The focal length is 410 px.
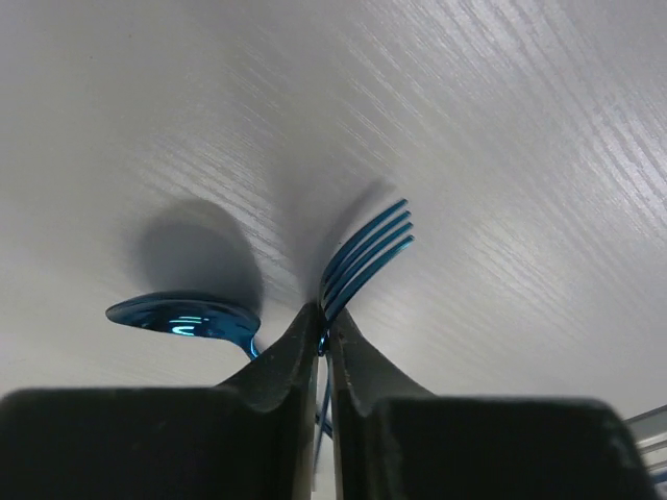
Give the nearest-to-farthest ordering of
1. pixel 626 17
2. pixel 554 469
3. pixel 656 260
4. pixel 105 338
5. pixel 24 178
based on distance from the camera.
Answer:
pixel 554 469 < pixel 626 17 < pixel 24 178 < pixel 656 260 < pixel 105 338

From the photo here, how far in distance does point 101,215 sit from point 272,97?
0.062 m

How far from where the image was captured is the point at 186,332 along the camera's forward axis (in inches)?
5.46

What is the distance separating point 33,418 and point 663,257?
16.8cm

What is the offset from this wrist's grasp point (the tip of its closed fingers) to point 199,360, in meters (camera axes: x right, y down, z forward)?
(-0.051, 0.024, 0.018)

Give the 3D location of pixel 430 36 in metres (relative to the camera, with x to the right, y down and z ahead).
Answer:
(0.021, -0.047, 0.088)

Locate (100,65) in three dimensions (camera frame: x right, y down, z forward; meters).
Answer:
(-0.052, -0.042, 0.091)

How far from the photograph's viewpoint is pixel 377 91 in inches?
3.78

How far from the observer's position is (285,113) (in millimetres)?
99

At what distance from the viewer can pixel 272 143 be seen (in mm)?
104

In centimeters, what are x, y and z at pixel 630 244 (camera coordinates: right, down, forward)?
(9.5, -0.3, 12.9)

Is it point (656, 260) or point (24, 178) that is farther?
point (656, 260)

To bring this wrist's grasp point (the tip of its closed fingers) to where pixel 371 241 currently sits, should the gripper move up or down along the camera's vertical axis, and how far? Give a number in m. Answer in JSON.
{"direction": "up", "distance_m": 0.024}

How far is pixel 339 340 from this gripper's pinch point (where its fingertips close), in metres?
0.044

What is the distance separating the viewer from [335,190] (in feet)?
0.374

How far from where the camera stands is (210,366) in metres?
0.170

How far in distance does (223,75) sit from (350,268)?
66 mm

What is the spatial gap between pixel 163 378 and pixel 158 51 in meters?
0.136

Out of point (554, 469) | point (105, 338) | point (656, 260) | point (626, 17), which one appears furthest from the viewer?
point (105, 338)

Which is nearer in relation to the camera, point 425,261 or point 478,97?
point 478,97

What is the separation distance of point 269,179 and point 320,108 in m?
0.024

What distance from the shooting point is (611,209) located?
0.120 m

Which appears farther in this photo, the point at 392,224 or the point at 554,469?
the point at 392,224

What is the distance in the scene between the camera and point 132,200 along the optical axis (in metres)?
0.114

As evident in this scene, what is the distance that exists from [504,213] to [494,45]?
48 mm

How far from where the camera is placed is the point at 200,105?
97mm

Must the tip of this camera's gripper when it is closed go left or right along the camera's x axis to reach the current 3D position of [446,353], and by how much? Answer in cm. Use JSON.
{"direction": "right", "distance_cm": 5.0}
